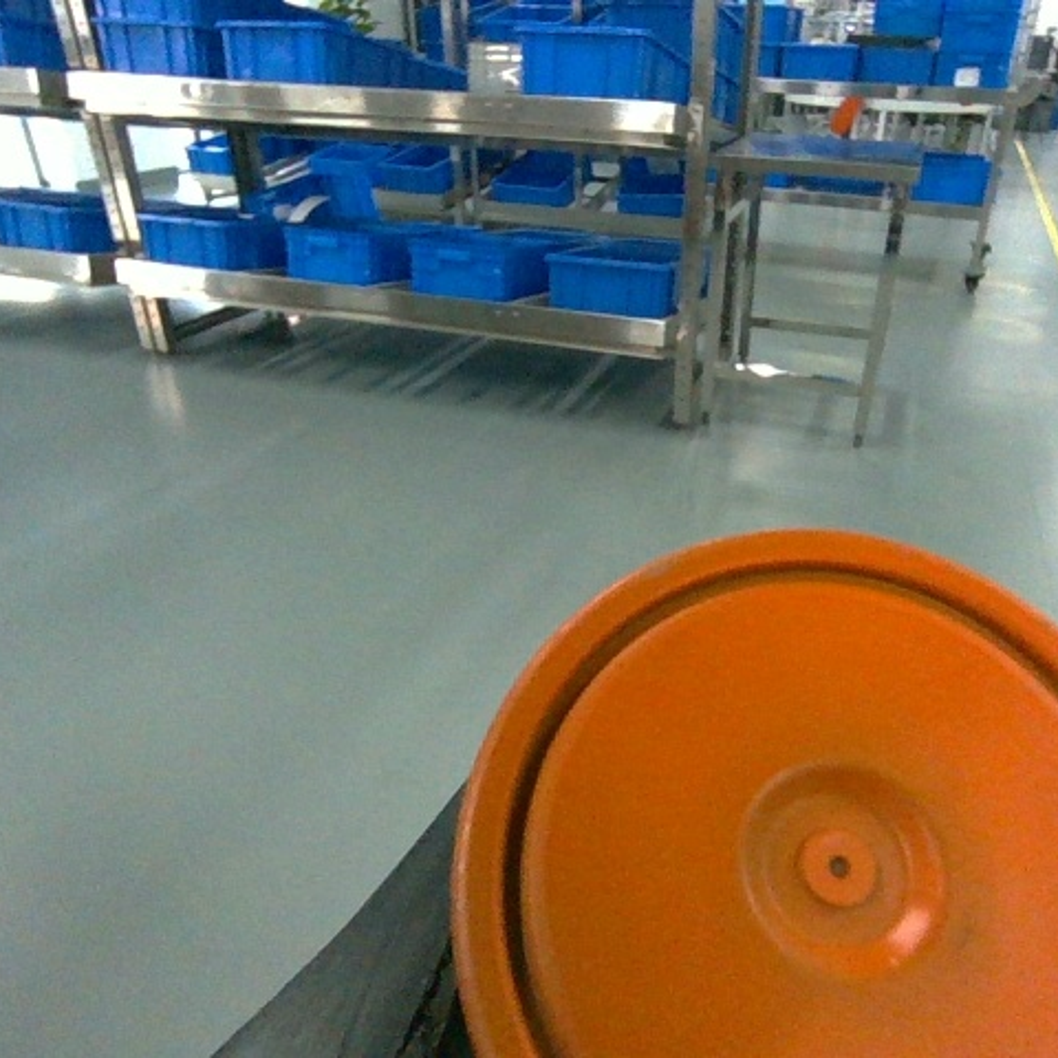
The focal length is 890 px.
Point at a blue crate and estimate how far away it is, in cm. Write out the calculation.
Location: (173, 49)
Opposite edges: (100, 43), (221, 52)
Size in the image = sqrt((221 - 100)^2 + (52 - 43)^2) = 121 px
True size: about 35.3 cm
Distance = focal length * true size / size in the image = 890 * 35.3 / 121 = 259.6 cm
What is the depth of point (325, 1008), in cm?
6.6
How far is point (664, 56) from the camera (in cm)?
225.2
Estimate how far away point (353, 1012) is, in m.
0.07
